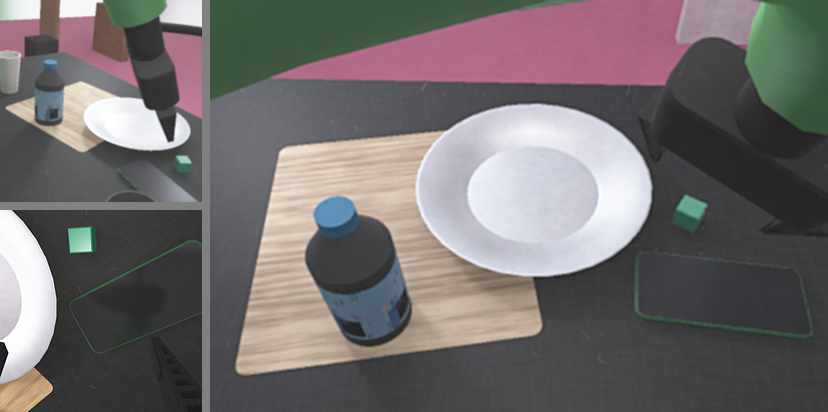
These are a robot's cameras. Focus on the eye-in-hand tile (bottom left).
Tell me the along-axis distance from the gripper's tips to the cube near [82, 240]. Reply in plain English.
Projected onto the approach axis, the distance from the fingertips to the cube near [82, 240] comes to 0.120 m.
